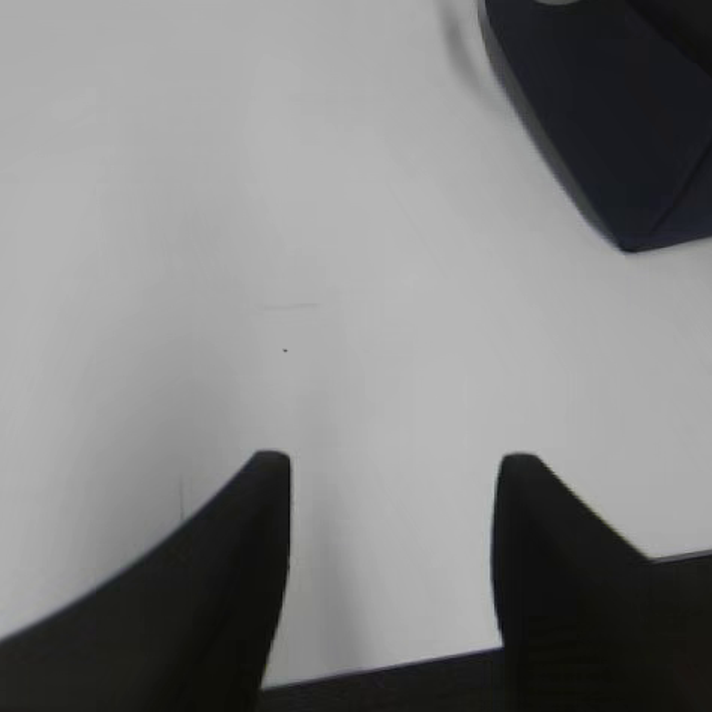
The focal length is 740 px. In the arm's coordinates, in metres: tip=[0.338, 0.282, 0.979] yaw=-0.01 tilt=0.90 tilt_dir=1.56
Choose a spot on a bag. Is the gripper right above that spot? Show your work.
Bag: at (669, 110)
Spot straight below the gripper: (389, 670)
Error right in the image: about 0.132 m
Error up in the image: about 0.237 m
Image right, in the arm's axes = (cos(yaw), sin(yaw)) = (cos(-0.01), sin(-0.01)) = (1.000, -0.010)
Image up, in the arm's axes = (-sin(yaw), cos(yaw)) = (0.010, 1.000)
Move = error right * image right + error up * image up = 0.132 * (1.000, -0.010) + 0.237 * (0.010, 1.000) = (0.134, 0.236) m
Goal = tip + move = (0.338, 0.282) + (0.134, 0.236) = (0.472, 0.518) m
Length of the move = sqrt(0.134^2 + 0.236^2) = 0.271 m
Lined up (within 0.02 m)? 0.271 >= 0.02, so no
